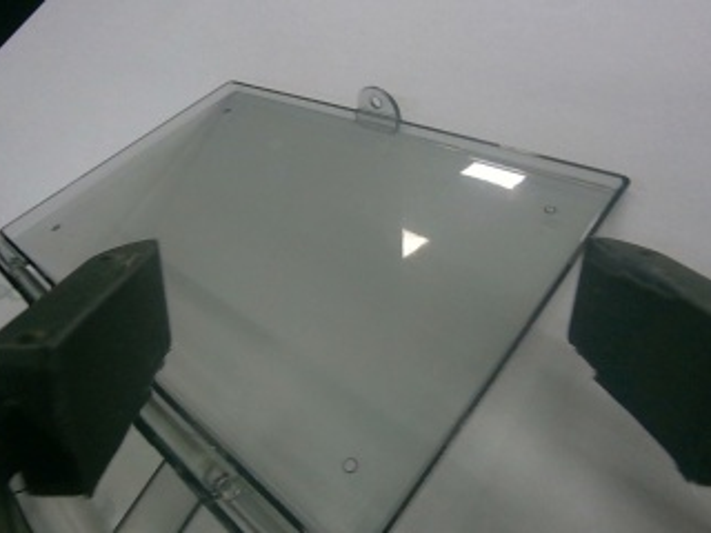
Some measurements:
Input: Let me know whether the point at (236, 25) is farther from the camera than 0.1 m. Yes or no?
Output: yes
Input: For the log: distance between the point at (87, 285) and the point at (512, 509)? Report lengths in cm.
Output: about 10.5 cm
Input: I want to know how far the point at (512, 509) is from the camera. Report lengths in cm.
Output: about 11.5 cm
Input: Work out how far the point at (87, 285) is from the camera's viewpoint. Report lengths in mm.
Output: about 77 mm
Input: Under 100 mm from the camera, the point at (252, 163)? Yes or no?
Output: no
